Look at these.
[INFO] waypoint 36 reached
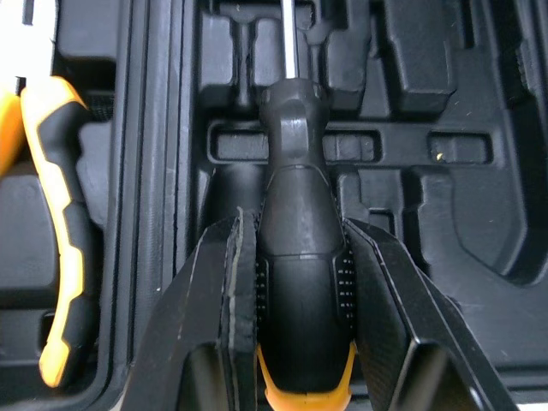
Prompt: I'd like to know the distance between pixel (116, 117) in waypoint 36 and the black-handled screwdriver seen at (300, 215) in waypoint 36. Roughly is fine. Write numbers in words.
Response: seven centimetres

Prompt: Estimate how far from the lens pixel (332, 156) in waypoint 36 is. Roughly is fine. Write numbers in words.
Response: thirteen centimetres

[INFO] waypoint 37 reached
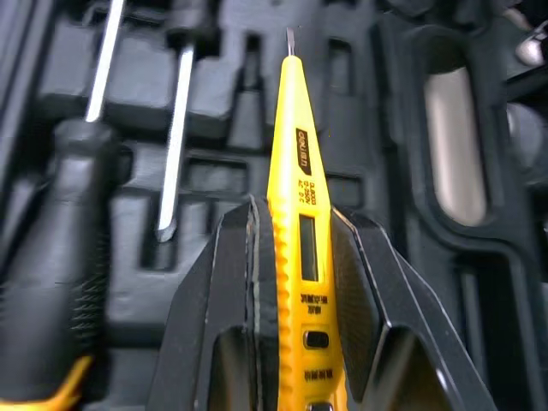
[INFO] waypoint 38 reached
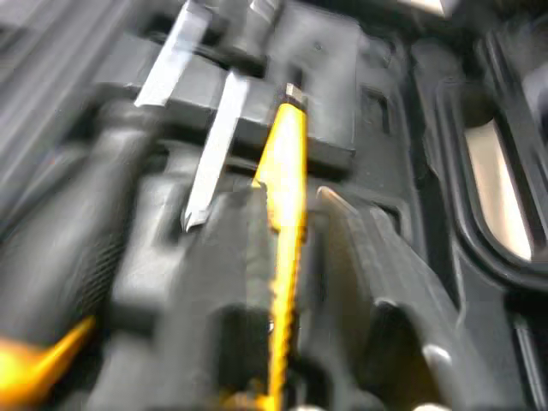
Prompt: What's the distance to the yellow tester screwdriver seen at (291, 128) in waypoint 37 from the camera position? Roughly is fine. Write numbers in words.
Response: ten centimetres

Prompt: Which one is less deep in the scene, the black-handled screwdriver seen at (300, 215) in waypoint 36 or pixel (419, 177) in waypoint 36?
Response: the black-handled screwdriver seen at (300, 215) in waypoint 36

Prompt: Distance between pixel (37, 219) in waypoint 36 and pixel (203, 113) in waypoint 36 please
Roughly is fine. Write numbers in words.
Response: seven centimetres

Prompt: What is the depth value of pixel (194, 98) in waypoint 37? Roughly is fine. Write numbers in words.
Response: thirteen centimetres

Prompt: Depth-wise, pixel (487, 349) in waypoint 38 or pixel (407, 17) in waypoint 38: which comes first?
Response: pixel (487, 349) in waypoint 38

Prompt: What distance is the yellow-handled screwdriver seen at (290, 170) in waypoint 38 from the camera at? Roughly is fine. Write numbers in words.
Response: ten centimetres

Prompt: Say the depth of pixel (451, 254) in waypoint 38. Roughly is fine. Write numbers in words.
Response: eleven centimetres

